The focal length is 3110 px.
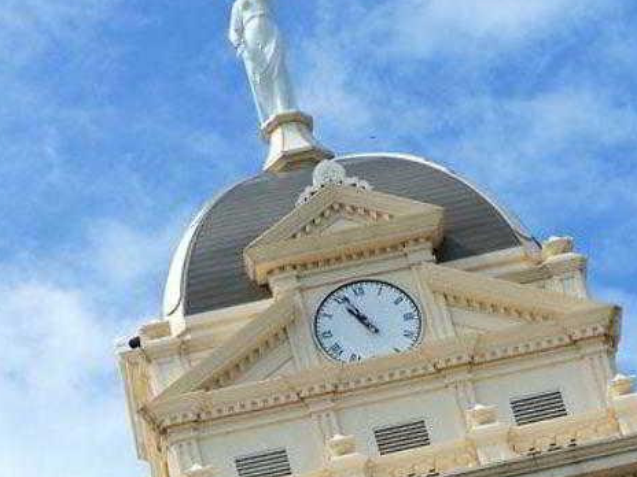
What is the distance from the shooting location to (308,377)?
5303cm

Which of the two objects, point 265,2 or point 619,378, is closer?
point 619,378

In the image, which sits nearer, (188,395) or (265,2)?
(188,395)

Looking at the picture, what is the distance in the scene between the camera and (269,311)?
5376 cm

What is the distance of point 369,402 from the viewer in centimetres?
5315

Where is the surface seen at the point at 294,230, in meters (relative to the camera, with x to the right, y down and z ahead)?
(-0.43, -0.13, 55.14)

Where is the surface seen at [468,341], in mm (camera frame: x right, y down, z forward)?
(2576, 1777, 53241)

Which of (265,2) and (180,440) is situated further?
(265,2)

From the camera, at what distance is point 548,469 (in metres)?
48.4

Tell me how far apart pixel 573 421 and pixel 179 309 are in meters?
8.32

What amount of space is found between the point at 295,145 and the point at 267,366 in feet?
25.6

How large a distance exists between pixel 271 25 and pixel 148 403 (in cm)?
1161

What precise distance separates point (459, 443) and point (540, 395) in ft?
10.3

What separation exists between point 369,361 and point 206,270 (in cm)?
422

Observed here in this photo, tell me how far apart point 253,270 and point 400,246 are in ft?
8.65

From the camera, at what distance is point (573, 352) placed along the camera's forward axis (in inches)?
2101

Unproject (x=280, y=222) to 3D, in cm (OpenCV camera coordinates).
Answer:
(-67, -28, 5518)

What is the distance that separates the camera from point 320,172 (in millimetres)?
56074

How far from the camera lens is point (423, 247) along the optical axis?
180 feet

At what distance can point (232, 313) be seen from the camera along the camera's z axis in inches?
2160

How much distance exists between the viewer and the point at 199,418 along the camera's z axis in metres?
52.9
